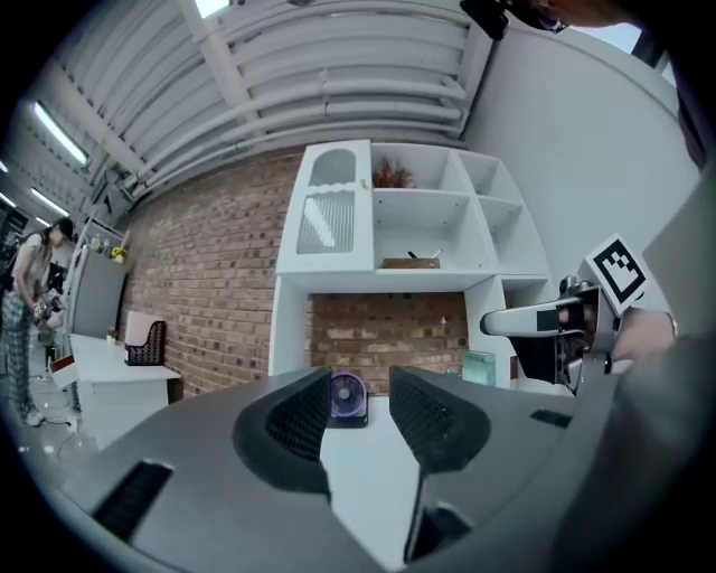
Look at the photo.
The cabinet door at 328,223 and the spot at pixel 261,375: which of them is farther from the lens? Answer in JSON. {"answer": "spot at pixel 261,375"}
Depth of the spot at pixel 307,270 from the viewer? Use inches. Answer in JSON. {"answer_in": 18.9}
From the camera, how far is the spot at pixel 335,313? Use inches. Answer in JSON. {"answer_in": 29.8}
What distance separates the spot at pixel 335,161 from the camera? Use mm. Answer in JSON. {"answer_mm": 621}
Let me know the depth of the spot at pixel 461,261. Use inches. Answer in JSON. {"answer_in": 26.1}
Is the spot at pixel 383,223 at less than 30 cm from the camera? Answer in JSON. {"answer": false}
